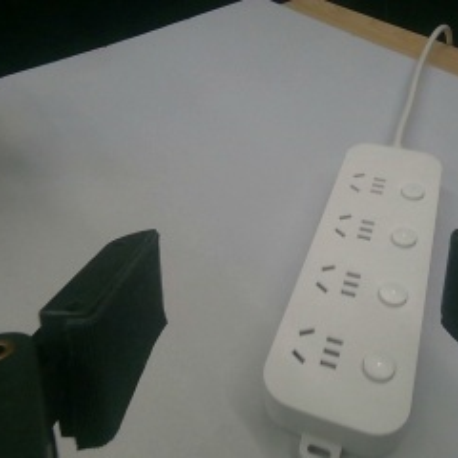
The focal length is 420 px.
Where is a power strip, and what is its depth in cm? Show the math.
Location: (342, 355)
Edge pixels: (293, 294), (421, 311)
Apparent span = √((421 − 293)² + (311 − 294)²) = 129 px
Real span ≈ 6.5 cm
Distance from the camera = focal length × real span ÷ apparent span = 420 × 6.5 ÷ 129 = 21.2 cm
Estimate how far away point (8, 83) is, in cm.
47.2
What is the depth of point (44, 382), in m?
0.063
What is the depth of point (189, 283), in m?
0.267
